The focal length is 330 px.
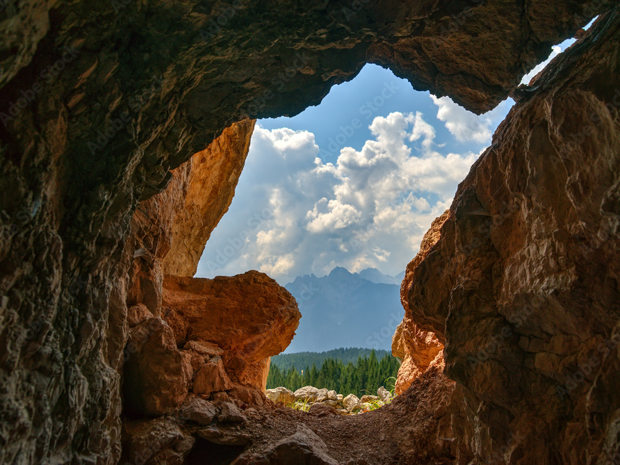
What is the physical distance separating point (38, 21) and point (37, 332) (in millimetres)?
3451

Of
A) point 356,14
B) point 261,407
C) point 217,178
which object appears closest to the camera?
point 356,14

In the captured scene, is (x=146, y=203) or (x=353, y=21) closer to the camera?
(x=353, y=21)

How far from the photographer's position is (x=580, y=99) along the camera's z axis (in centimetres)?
439

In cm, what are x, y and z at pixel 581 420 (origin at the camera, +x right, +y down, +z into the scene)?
(383, 265, 468)

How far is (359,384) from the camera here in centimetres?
3032

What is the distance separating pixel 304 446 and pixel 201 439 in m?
2.23

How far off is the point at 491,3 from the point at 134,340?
30.9 ft

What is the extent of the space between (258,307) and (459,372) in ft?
22.6

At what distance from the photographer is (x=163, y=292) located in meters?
10.7

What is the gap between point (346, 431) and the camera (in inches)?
369

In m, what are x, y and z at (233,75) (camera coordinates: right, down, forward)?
(-1.38, -2.82, 5.96)

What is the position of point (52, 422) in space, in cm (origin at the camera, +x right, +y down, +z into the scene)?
(-334, 246, 430)

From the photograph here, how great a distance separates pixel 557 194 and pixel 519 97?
2.34 m

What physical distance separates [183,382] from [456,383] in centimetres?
618

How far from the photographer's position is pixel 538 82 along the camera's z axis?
581 cm

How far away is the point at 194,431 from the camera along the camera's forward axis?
713 cm

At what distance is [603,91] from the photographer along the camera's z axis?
4099 millimetres

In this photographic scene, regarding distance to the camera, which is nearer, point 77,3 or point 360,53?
point 77,3

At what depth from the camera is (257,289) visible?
11722 mm

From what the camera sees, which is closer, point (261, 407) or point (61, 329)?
point (61, 329)

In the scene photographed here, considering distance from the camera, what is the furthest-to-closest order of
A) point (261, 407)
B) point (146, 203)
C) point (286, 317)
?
point (286, 317), point (261, 407), point (146, 203)

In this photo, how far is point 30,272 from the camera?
3.86 m
